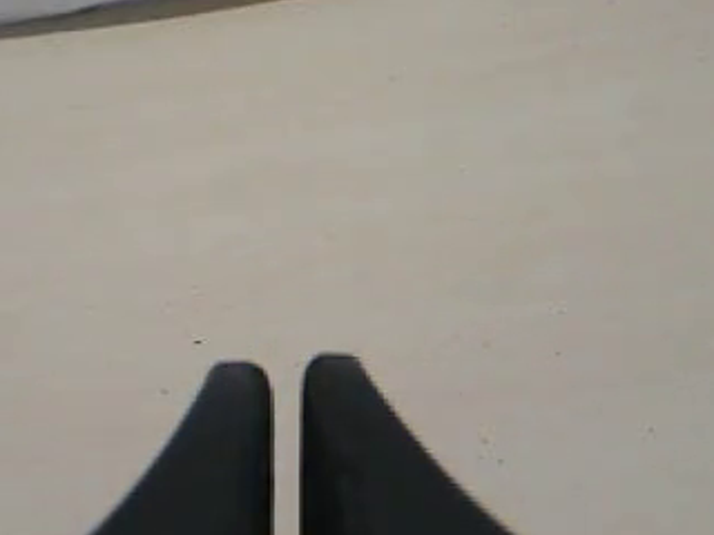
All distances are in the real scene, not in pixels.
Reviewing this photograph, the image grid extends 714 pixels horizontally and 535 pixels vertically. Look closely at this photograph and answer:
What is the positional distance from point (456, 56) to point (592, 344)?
23.2 cm

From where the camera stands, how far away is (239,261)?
1.495ft

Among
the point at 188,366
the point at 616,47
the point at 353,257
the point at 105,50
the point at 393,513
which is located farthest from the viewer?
the point at 105,50

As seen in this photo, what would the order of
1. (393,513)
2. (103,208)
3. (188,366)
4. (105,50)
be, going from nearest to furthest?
(393,513) → (188,366) → (103,208) → (105,50)

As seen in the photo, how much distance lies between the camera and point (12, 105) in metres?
0.59

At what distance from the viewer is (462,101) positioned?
54.2 centimetres

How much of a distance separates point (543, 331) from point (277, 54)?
0.887ft

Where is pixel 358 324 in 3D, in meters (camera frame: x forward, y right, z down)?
(0.417, 0.000, 0.021)

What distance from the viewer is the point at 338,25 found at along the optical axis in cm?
62.9

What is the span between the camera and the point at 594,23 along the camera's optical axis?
0.59m

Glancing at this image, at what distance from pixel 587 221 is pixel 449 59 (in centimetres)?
16.3

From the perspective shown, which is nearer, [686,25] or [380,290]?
[380,290]

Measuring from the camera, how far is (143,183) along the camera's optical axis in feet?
1.69

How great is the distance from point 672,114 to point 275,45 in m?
0.22

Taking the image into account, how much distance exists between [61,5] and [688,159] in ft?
1.26

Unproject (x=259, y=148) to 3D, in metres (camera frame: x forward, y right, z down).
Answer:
(0.527, -0.047, -0.058)

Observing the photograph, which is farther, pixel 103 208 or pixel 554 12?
pixel 554 12

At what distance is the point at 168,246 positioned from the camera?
470 millimetres

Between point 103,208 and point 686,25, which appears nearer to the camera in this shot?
point 103,208

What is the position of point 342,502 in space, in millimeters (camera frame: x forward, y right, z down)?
(87, -1, 18)

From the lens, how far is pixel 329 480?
0.09 m

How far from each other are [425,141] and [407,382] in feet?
0.53

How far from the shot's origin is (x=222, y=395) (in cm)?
10.6
